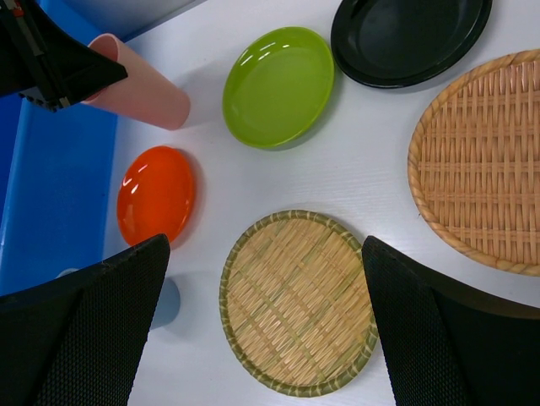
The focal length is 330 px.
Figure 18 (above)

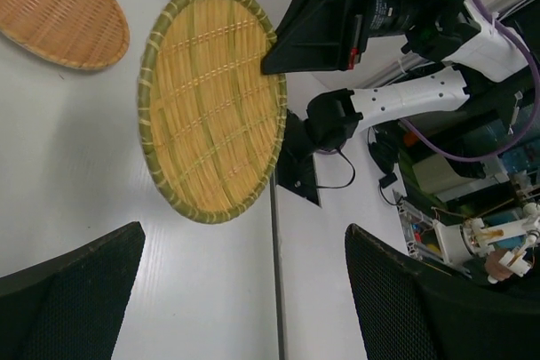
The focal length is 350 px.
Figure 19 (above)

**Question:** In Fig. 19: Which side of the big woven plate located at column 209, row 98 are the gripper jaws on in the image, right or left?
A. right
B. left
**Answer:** A. right

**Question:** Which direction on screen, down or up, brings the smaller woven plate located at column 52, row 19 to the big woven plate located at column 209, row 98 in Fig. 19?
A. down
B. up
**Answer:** A. down

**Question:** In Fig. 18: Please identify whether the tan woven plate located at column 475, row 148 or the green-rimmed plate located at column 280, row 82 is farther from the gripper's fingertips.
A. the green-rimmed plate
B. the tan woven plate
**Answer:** A. the green-rimmed plate

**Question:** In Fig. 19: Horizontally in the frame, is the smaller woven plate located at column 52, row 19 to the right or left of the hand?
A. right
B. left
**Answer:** B. left

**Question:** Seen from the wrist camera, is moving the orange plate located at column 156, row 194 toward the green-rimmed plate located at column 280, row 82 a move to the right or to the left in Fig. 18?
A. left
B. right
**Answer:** B. right

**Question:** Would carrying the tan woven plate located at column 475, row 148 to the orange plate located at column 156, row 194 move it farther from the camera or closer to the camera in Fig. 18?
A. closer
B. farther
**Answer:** B. farther

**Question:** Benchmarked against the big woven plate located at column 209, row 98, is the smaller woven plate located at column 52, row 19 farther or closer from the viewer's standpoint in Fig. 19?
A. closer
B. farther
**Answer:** B. farther

